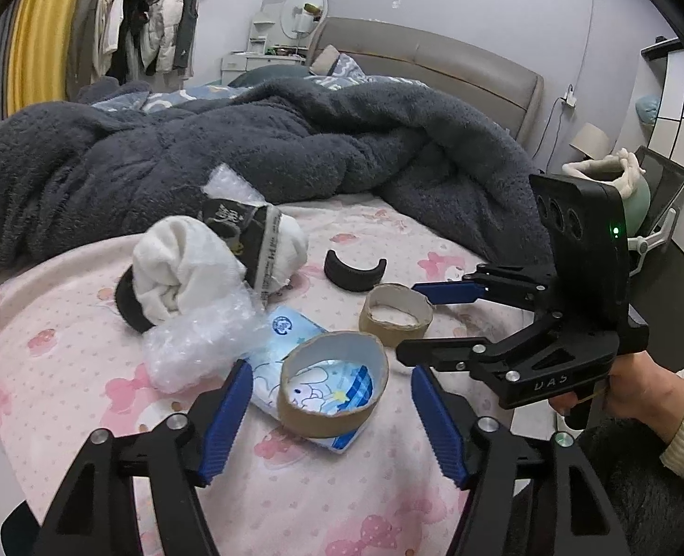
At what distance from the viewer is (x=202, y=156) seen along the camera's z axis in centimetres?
23.5

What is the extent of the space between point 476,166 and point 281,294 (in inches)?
10.75

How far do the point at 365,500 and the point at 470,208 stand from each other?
12.32 inches

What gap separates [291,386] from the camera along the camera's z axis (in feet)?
0.428

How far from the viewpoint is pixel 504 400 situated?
0.108 meters

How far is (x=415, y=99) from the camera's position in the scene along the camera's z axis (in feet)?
1.036

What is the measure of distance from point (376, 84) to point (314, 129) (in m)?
0.113

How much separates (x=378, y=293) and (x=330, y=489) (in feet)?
0.445

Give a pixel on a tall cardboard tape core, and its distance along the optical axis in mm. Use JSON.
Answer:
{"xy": [332, 391], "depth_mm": 132}

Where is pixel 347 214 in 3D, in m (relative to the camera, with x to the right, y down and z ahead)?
(0.006, -0.073, 0.328)

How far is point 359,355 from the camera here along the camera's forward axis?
0.144 m

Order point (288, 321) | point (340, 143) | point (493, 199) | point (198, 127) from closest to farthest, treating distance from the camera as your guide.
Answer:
point (288, 321)
point (198, 127)
point (493, 199)
point (340, 143)

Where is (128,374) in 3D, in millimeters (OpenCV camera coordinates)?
(-120, 53, 123)

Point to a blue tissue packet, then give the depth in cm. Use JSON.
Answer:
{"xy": [282, 332], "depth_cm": 15.2}

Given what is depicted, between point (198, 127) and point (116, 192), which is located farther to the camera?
point (198, 127)

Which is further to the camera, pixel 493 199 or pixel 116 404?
pixel 493 199

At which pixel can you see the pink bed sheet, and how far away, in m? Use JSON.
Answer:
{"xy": [287, 510], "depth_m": 0.095}

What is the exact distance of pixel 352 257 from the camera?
25.8 centimetres

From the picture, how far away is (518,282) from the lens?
0.185 meters

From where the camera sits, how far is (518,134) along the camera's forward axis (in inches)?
50.36
